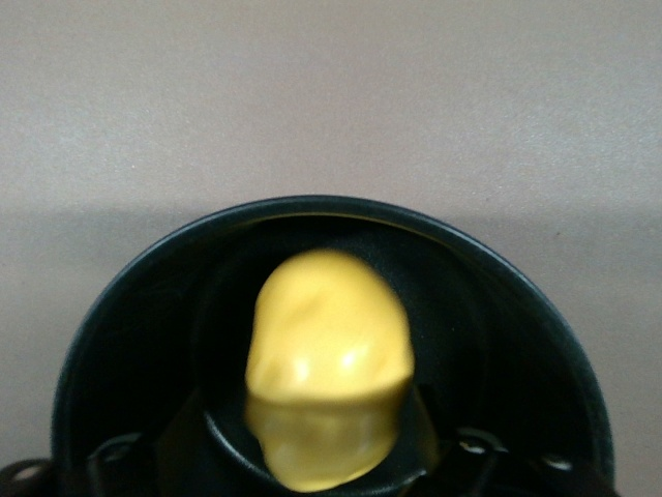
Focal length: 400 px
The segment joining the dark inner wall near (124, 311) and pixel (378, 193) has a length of 0.122 m.
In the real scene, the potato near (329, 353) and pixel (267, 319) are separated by 0.026 m, point to point.
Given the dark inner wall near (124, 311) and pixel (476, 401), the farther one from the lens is pixel (476, 401).
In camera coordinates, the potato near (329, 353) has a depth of 0.129 m.
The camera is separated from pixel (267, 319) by 0.139 m.
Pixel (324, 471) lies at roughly 0.136 m from the camera.
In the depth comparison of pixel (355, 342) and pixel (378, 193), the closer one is pixel (355, 342).
